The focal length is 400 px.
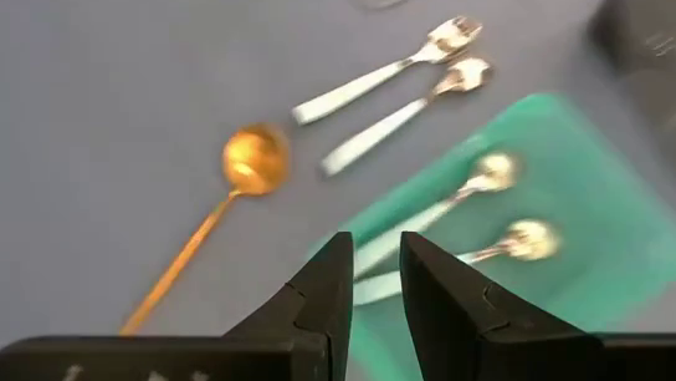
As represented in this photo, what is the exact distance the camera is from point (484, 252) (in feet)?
0.92

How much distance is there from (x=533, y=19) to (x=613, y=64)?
70 mm

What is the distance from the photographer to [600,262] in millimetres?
278

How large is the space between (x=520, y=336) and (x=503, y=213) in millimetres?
250

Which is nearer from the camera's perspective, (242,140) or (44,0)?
(242,140)

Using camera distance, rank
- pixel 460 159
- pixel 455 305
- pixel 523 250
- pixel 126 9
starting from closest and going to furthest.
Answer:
1. pixel 455 305
2. pixel 523 250
3. pixel 460 159
4. pixel 126 9

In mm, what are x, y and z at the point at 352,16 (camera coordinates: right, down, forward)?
(12, -145, 335)

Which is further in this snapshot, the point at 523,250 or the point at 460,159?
the point at 460,159

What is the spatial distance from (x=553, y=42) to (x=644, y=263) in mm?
178

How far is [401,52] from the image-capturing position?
32.4 centimetres

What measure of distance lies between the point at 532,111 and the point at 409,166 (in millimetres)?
105

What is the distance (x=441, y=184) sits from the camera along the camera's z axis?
0.974ft

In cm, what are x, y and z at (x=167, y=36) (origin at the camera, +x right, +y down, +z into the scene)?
(-14.6, -13.1, 34.4)

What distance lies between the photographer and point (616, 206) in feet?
0.94

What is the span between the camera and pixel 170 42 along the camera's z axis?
1.124 ft

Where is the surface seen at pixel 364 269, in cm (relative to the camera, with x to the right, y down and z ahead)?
(1.9, 5.5, 28.4)

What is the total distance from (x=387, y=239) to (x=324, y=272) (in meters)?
0.21

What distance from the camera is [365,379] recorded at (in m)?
0.28

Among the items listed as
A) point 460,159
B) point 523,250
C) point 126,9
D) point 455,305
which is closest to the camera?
point 455,305

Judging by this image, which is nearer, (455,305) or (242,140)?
(455,305)

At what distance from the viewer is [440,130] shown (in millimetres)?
308

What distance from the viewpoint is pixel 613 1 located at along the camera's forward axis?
0.912 feet

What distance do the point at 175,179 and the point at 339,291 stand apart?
27.6cm
